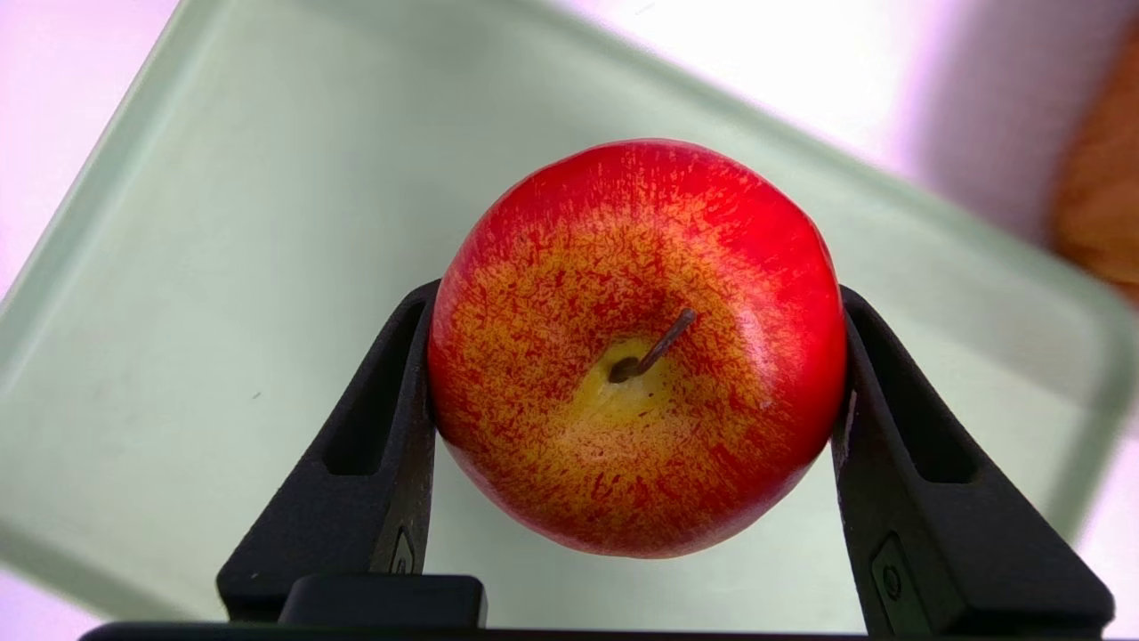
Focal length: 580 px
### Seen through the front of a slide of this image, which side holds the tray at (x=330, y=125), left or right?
left

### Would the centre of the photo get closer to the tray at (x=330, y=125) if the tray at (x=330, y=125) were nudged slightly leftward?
no

